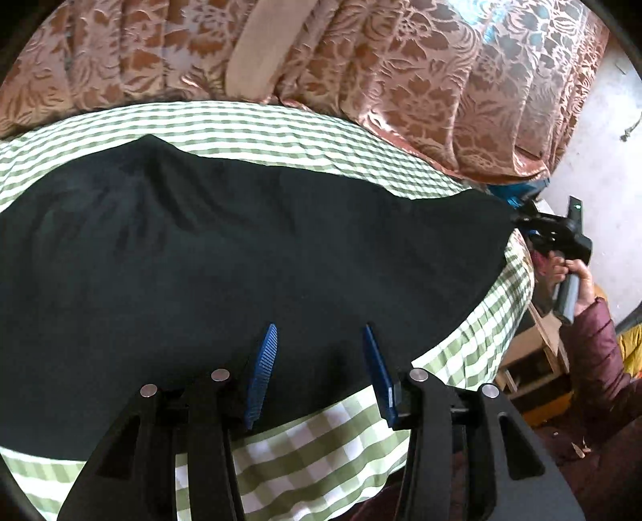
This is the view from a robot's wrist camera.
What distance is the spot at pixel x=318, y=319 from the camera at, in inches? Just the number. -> 7.1
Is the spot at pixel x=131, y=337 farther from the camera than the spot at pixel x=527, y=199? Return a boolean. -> False
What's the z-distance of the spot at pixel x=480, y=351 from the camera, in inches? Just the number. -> 9.7
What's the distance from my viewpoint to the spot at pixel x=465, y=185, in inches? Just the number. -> 25.8
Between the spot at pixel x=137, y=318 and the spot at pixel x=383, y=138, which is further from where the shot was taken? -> spot at pixel x=383, y=138
